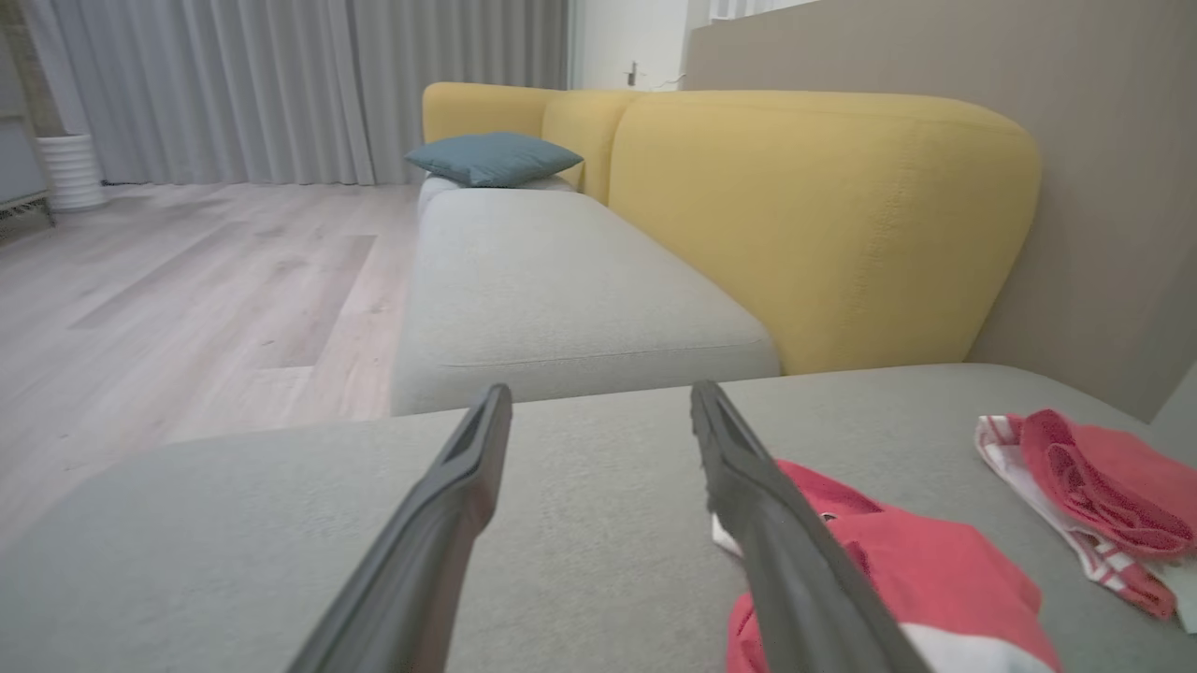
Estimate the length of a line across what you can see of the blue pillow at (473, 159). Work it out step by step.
True size ≈ 65.2 cm
Opposite edges: (406, 159), (583, 159)
Apparent size = 583 - 406 = 177 px
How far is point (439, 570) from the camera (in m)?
0.066
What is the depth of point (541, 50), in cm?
319.1
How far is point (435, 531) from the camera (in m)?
0.069
